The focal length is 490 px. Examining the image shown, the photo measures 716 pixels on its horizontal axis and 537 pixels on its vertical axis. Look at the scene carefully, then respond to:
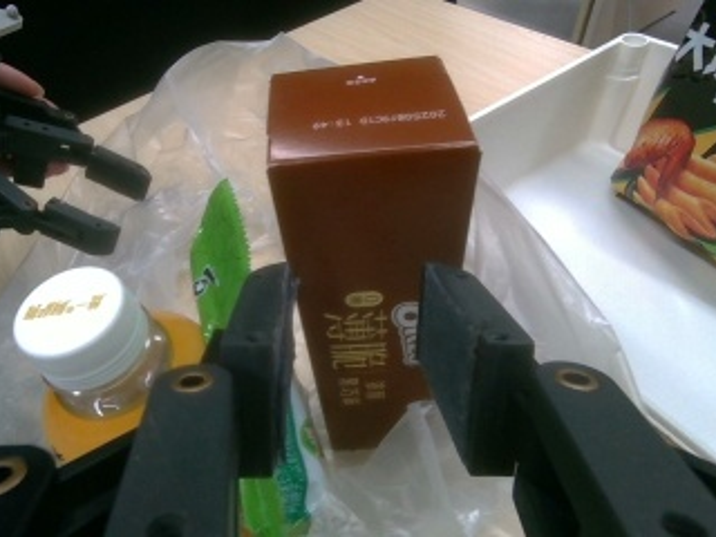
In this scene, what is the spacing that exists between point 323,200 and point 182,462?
86 mm

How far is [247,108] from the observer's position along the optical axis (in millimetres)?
317

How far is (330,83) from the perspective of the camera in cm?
13.9

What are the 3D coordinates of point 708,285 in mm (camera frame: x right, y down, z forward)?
(215, 10, 320)

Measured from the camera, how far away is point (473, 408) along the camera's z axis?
7.9 centimetres

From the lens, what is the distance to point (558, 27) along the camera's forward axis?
1.921 m

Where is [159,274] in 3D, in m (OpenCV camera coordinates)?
(-0.128, 0.004, 0.302)

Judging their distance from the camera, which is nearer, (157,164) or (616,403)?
(616,403)

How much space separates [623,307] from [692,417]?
7.0cm

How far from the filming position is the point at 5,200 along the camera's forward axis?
0.234 meters

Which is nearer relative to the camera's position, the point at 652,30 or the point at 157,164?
the point at 157,164

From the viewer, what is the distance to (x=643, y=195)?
1.094 ft

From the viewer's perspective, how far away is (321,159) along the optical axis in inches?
4.73

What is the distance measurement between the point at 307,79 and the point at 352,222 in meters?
0.046

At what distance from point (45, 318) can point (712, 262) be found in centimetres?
37.2

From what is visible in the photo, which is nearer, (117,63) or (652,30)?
(117,63)

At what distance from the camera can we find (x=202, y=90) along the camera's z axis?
0.290 m

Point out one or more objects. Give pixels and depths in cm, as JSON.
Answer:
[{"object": "brown box", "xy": [374, 211], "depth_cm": 13.3}]
